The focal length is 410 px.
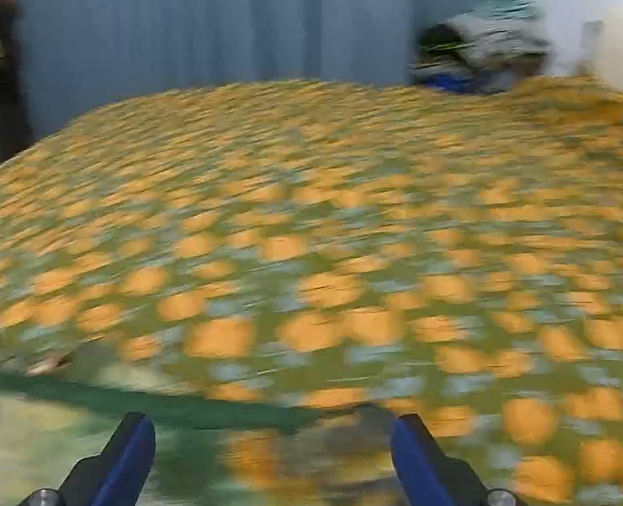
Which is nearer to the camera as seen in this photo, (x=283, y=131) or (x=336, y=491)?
(x=336, y=491)

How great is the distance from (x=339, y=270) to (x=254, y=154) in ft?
1.29

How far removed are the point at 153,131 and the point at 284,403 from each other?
87.7 cm

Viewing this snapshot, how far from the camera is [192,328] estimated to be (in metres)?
0.33

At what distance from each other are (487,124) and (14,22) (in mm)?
2414

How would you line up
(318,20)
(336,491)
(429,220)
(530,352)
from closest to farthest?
(336,491)
(530,352)
(429,220)
(318,20)

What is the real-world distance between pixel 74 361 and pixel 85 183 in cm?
50.7

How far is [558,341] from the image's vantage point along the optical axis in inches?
12.39

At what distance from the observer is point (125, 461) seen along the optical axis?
0.08m

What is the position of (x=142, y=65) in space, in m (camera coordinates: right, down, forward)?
(-0.885, -1.058, 1.926)

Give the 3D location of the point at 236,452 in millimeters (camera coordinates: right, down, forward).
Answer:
(-34, 91, 169)

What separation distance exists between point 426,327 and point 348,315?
6.9 centimetres

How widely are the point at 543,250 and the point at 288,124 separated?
2.086 feet

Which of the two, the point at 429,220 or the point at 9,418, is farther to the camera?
the point at 429,220

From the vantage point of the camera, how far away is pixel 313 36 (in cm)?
190.8

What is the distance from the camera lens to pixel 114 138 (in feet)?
2.99

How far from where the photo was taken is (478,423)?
246 mm

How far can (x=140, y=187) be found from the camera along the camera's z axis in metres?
0.61

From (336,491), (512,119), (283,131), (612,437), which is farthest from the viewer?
(512,119)

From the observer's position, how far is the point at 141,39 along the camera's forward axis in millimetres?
1854

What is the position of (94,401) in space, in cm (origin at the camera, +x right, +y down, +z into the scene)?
(-12.2, 8.1, 19.5)

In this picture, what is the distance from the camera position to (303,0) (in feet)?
5.94

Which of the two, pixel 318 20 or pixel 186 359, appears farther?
pixel 318 20
